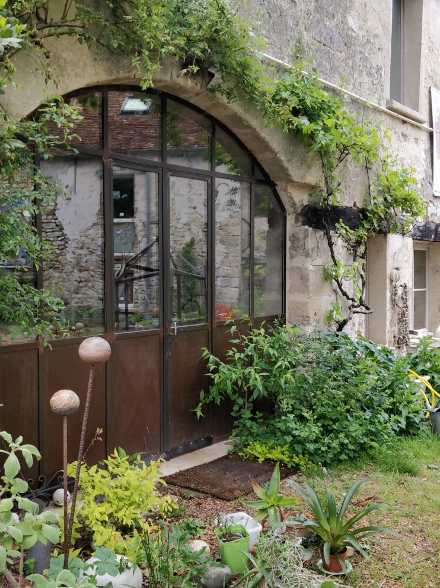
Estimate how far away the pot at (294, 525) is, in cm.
301.0
